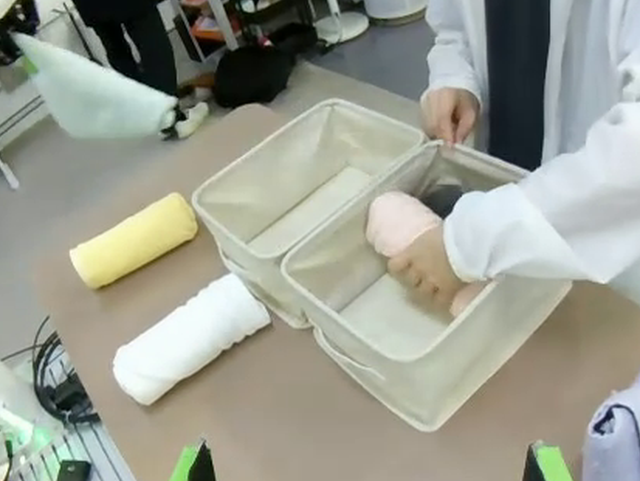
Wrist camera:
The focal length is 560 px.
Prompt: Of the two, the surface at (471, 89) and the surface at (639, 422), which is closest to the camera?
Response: the surface at (639, 422)

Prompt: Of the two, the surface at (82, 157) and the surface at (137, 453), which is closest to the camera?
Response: the surface at (137, 453)

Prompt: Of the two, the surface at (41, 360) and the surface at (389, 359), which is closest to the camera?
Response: the surface at (389, 359)

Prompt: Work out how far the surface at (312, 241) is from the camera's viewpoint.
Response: 652 millimetres

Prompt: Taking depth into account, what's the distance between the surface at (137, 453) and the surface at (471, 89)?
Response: 679 millimetres

